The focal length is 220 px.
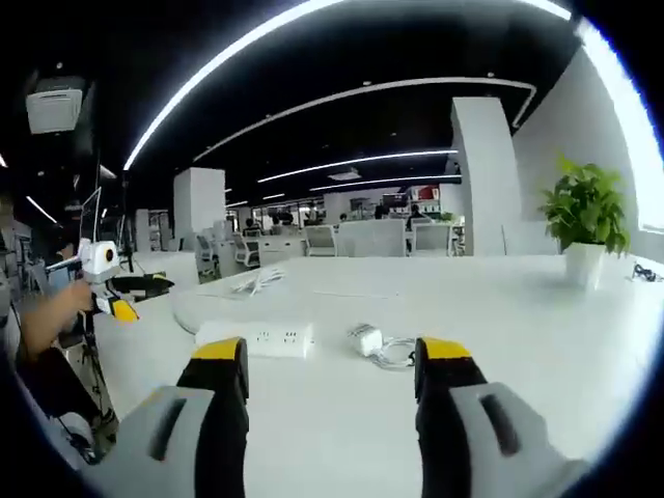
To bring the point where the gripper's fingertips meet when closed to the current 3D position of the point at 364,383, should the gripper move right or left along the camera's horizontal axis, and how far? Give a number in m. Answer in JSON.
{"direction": "right", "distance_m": 0.030}

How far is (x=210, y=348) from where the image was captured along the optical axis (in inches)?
3.34

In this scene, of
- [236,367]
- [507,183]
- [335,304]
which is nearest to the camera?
[236,367]

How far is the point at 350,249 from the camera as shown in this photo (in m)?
1.47

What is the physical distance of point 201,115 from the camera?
2.48 meters

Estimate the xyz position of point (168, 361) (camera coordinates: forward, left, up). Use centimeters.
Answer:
(24.9, 26.8, -18.8)

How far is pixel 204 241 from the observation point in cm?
400.4

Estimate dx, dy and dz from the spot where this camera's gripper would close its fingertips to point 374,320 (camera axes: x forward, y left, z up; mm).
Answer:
(285, -73, -89)

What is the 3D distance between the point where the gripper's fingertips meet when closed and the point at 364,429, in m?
0.13

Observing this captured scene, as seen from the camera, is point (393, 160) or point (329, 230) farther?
point (393, 160)

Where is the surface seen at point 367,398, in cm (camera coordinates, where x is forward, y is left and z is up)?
(20.2, -4.1, -17.1)

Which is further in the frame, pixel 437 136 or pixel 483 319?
pixel 437 136

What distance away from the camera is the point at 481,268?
68.3cm

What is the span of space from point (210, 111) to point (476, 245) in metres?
4.09

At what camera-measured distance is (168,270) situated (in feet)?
5.70

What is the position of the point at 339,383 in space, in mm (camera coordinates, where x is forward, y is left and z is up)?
(236, -10, -170)

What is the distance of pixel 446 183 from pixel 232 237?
4819 mm

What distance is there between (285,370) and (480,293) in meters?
0.49

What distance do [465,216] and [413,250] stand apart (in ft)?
3.61

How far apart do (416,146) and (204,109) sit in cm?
392.6

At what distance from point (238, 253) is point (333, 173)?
251.8 centimetres

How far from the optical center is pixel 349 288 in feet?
2.07

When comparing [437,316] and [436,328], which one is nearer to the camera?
[436,328]

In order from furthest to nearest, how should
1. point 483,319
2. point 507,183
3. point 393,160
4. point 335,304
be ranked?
point 393,160, point 507,183, point 335,304, point 483,319

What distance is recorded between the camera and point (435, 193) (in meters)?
4.54

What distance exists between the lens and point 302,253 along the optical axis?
9.722 feet

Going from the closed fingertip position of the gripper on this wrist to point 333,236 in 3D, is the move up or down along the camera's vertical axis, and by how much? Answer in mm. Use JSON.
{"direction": "up", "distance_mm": 193}
